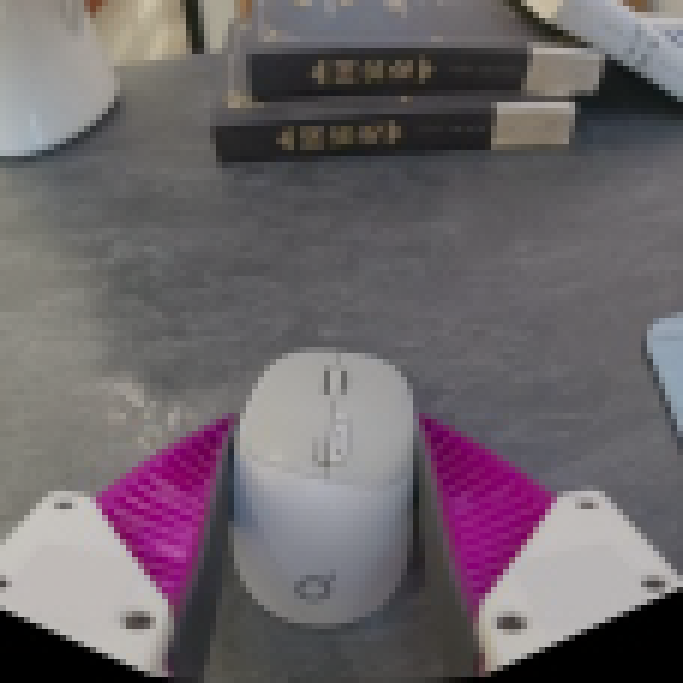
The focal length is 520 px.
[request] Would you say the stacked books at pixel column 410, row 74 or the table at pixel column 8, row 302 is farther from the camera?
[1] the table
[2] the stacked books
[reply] [2]
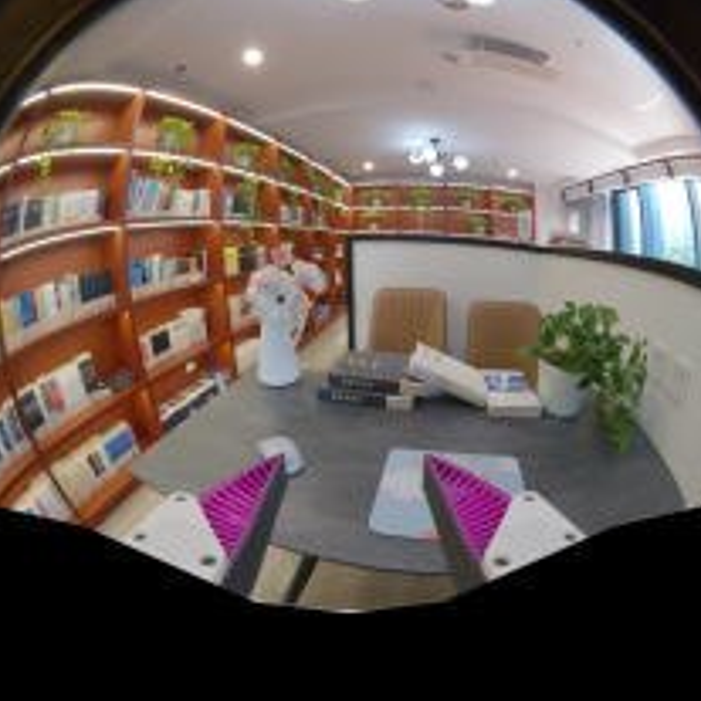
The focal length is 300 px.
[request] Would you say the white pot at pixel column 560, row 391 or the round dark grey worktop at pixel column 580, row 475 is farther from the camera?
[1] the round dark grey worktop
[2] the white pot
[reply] [2]
